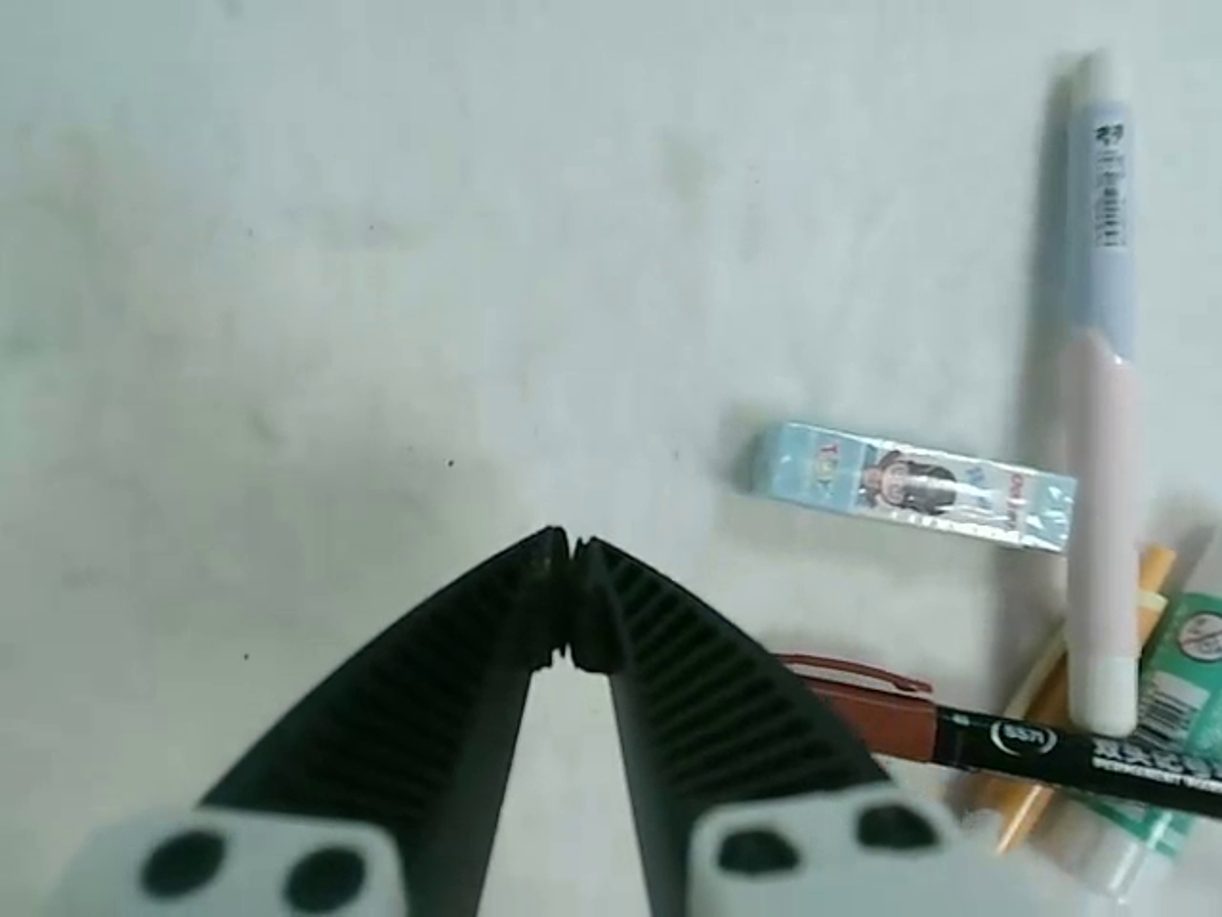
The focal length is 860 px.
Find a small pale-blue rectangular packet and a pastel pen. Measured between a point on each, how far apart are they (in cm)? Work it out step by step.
Small pale-blue rectangular packet: at (825, 469), depth: about 17.1 cm
Pastel pen: at (1100, 400), depth: about 17.7 cm
Difference in the image plane: about 5.9 cm
Depth difference = 17.7 - 17.1 = 0.6 cm
Total distance = sqrt(difference in the image plane^2 + depth difference^2) = sqrt(5.9^2 + 0.6^2) = 5.9 cm
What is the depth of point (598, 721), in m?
0.178
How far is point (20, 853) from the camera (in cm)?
16.9
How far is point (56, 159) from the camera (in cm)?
18.4
